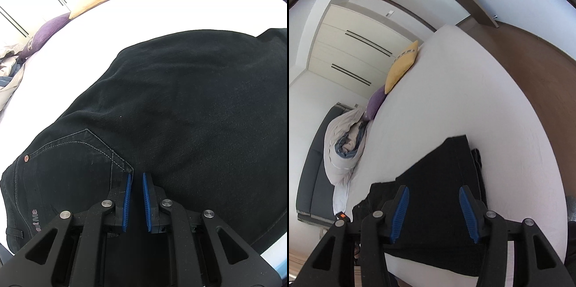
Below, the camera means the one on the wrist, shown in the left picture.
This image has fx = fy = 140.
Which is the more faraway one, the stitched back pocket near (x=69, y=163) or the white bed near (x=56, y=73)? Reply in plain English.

Looking at the stitched back pocket near (x=69, y=163) and the white bed near (x=56, y=73), the one further back is the white bed.

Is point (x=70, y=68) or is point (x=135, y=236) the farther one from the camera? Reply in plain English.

Comparing point (x=70, y=68) with point (x=135, y=236), the object at greater depth is point (x=70, y=68).

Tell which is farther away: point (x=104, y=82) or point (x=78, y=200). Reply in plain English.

Looking at point (x=104, y=82) and point (x=78, y=200), the one further back is point (x=104, y=82).

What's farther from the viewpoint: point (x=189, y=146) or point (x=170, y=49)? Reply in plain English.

From the camera's viewpoint, the farther of point (x=189, y=146) and point (x=170, y=49) is point (x=170, y=49).

